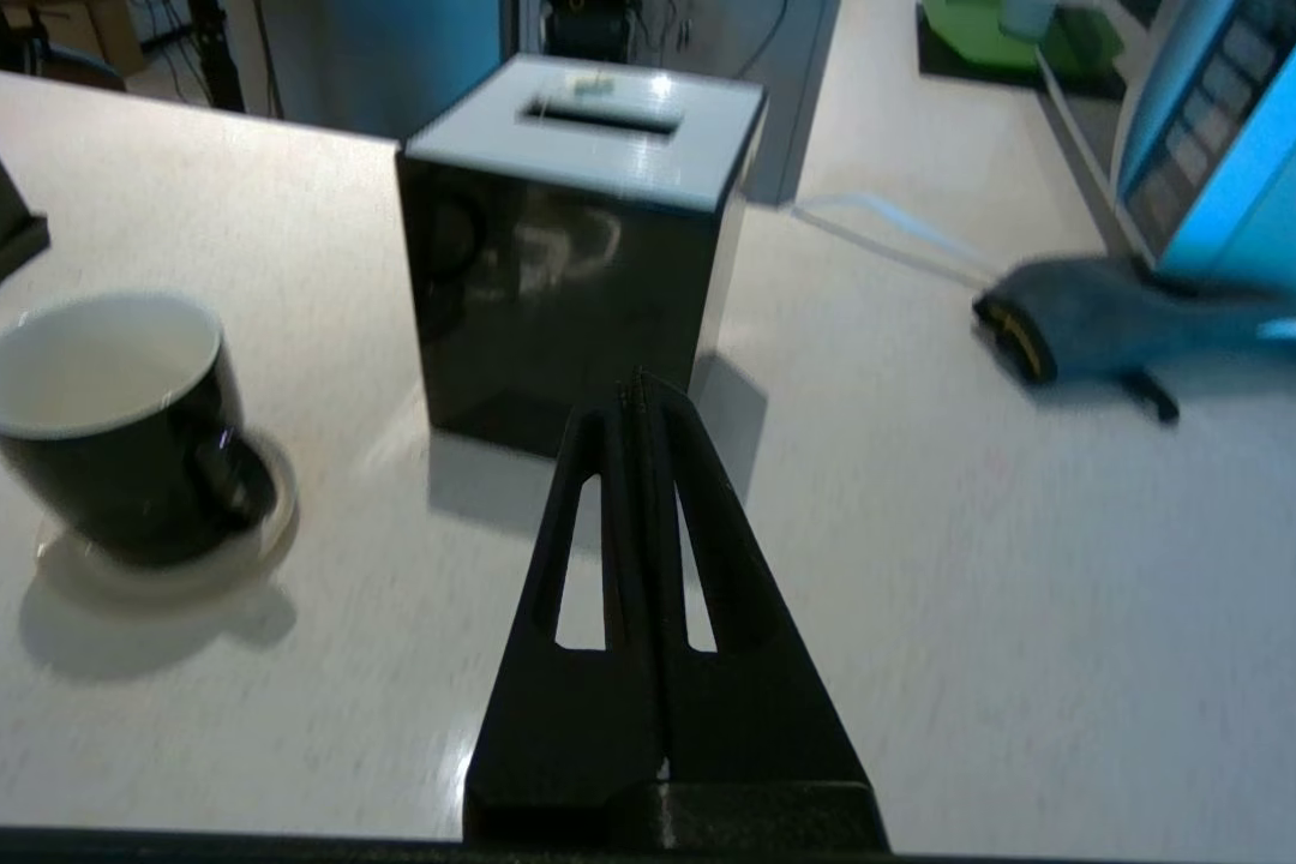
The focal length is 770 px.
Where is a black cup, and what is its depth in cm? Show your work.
Location: (99, 391)
Edges: (73, 304), (160, 566)
Size in pixels = √((160 − 73)² + (566 − 304)²) = 276 px
True size ≈ 11.2 cm
Distance = focal length × true size / size in pixels = 770 × 11.2 / 276 = 31.2 cm
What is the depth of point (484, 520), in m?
0.354
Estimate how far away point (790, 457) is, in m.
0.386
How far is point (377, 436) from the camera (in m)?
0.395
